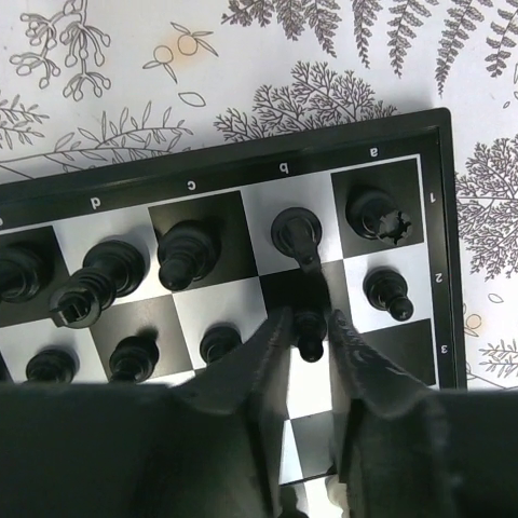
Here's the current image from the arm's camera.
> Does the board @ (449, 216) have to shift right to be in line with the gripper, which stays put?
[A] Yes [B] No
B
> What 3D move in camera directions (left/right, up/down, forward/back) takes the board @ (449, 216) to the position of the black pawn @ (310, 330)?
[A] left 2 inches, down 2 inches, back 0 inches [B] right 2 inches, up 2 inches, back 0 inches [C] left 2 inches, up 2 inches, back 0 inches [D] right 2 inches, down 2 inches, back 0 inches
A
